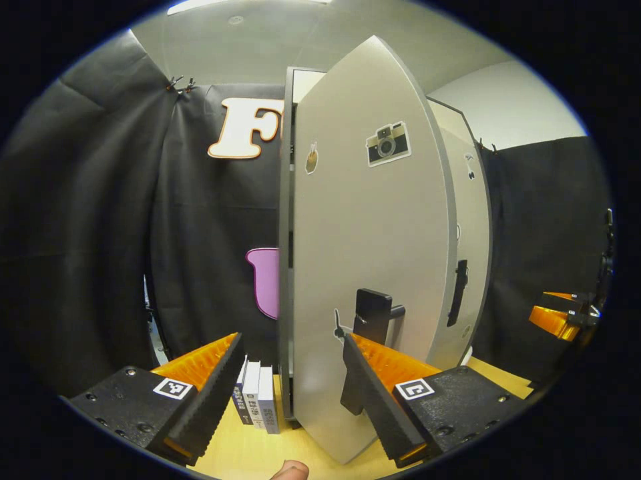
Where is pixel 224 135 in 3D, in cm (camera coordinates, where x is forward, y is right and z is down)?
(58.0, -31.0, -40.1)

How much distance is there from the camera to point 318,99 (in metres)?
0.269

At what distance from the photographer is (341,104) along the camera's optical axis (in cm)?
22.4

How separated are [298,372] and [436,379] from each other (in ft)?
1.089

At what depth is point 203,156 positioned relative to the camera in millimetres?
581

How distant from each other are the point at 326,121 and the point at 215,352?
31.4 centimetres

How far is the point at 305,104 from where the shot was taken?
0.997ft

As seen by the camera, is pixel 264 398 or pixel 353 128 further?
pixel 264 398

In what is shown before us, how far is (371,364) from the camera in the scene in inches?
3.94

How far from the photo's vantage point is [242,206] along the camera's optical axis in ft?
2.063

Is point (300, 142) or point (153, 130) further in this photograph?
point (153, 130)

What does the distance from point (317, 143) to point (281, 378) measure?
46.8cm

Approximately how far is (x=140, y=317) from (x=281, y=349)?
1.534 ft

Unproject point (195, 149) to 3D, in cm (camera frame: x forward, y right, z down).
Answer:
(57.2, -41.0, -35.4)

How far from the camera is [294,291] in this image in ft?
1.077

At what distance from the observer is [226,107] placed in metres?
0.573

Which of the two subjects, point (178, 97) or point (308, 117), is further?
point (178, 97)

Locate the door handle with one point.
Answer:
(374, 313)
